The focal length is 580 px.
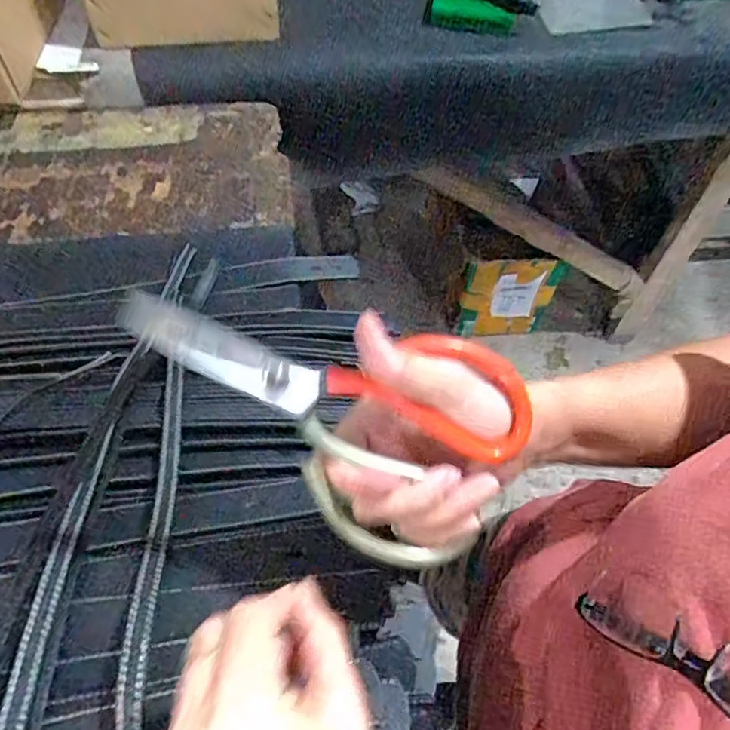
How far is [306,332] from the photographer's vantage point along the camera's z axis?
23.35 inches

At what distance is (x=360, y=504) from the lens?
27.7 centimetres

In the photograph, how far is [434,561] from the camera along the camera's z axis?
28.7 cm

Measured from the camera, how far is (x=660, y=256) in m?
1.421

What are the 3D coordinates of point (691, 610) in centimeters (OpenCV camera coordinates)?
(13.2, 9.9, 23.5)

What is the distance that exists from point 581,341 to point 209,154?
1.150 meters

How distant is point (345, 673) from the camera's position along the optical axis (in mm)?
231

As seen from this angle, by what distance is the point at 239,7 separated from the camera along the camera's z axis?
0.832 m

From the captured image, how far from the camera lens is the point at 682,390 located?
0.339m

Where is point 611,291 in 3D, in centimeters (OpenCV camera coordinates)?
(61.4, -18.3, 144.4)

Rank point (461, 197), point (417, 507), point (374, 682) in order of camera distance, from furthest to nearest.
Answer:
point (461, 197)
point (374, 682)
point (417, 507)

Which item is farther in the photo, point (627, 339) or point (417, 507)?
point (627, 339)

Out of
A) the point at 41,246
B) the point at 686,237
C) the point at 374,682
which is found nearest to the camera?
the point at 374,682

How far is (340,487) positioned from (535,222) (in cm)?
102.8

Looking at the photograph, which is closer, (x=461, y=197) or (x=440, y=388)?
(x=440, y=388)

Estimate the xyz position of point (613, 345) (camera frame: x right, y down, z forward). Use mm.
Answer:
(693, -56, 1621)

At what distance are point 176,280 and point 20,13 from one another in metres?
0.436

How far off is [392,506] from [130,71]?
0.751 meters

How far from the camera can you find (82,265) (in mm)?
644

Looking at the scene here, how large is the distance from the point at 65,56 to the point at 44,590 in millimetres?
743

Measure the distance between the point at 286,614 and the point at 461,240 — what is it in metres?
1.105

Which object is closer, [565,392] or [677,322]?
[565,392]

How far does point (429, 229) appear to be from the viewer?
49.71 inches
